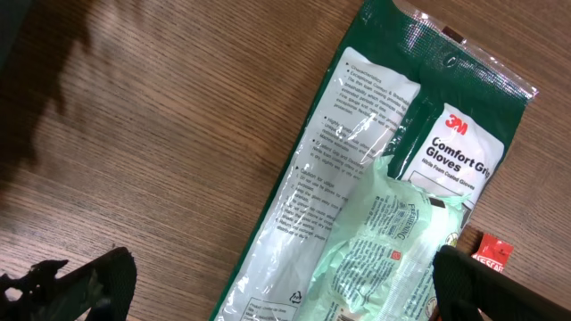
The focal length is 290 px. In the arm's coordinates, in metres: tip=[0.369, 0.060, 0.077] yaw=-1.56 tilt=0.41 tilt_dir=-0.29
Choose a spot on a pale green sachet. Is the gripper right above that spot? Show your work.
Pale green sachet: pixel (395, 224)
Spot straight below the gripper: (267, 205)
Error right in the image ≈ 0.064 m
Error up in the image ≈ -0.002 m
Image right, in the arm's axes = (cos(yaw), sin(yaw)) = (cos(-1.56), sin(-1.56)) = (0.011, -1.000)
Image up, in the arm's axes = (-sin(yaw), cos(yaw)) = (1.000, 0.011)
Move = error right × image right + error up × image up = 0.064 × (0.011, -1.000) + (-0.002) × (1.000, 0.011) = (-0.001, -0.064) m
Target = tip + move = (0.369, 0.060) + (-0.001, -0.064) = (0.368, -0.004) m
Length of the move = √((-0.001)² + (-0.064)²) = 0.064 m
Lined up (within 0.02 m)? 0.064 ≥ 0.02, so no
